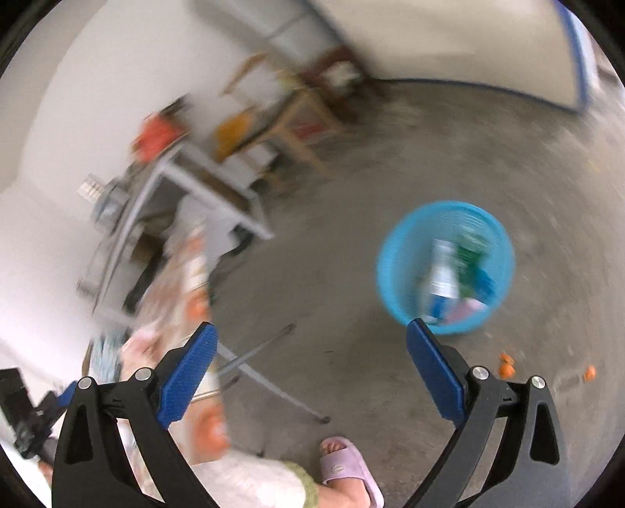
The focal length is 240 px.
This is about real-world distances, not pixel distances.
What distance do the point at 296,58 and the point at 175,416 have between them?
1.877 meters

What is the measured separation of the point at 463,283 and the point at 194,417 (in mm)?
443

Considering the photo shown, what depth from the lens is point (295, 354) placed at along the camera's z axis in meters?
0.777

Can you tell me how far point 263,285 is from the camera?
1.115 meters

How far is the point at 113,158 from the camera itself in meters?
1.617

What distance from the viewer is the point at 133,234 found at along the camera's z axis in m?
1.768

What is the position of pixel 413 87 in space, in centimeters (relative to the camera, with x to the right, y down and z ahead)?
(59.4, -97.9, 103.1)

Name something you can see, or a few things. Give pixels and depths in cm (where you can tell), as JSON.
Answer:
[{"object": "pink slipper", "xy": [347, 469]}, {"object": "basket", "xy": [392, 273], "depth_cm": 45.8}]

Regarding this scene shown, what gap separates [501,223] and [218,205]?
3.656 feet

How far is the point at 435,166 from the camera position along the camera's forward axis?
2.350 feet

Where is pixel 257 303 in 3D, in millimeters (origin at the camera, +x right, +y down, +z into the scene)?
(-243, 209, 1089)

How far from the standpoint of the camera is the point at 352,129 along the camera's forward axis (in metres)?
1.233

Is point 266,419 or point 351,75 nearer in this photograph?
point 266,419

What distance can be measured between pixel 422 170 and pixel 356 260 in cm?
41.0

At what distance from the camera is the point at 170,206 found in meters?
2.064

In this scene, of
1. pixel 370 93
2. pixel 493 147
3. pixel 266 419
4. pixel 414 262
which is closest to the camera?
pixel 414 262

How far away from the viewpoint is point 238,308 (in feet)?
3.906

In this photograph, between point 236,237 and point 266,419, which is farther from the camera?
point 236,237
